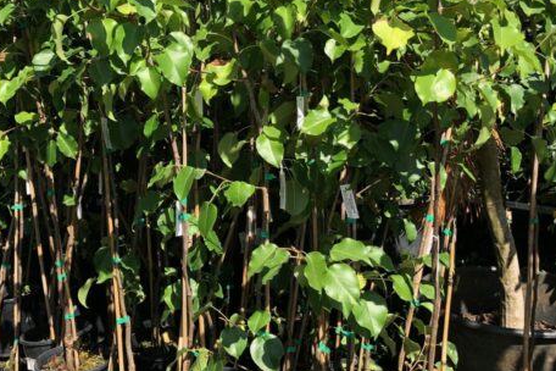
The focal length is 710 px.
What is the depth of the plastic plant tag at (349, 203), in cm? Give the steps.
Edges: (344, 184), (352, 223)
Actual size ~ 10.0 cm
Apparent size = sqrt((352 - 344)**2 + (223 - 184)**2) = 40 px
Distance = focal length * actual size / apparent size = 710 * 10.0 / 40 = 177.5 cm
